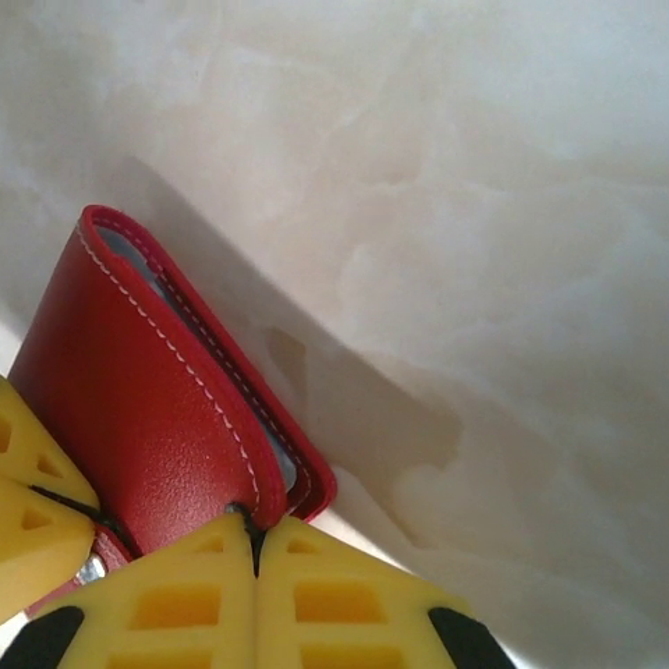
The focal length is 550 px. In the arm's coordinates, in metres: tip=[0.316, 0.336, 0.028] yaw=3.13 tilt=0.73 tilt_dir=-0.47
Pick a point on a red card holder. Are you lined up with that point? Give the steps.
Red card holder: pixel (130, 368)
Going straight down, the gripper lands at: (295, 523)
Offset right in the image ≈ -0.028 m
Offset up in the image ≈ 0.029 m
Image right, in the arm's axes = (cos(yaw), sin(yaw)) = (cos(3.13), sin(3.13)) = (-1.000, 0.012)
Image up, in the arm's axes = (-sin(yaw), cos(yaw)) = (-0.012, -1.000)
Move = offset right × image right + offset up × image up = -0.028 × (-1.000, 0.012) + 0.029 × (-0.012, -1.000) = (0.028, -0.029) m
New position = tip + move = (0.316, 0.336) + (0.028, -0.029) = (0.344, 0.307) m
Length of the move = √(0.028² + (-0.029)²) = 0.040 m
Lined up (within 0.02 m)? 0.040 ≥ 0.02, so no
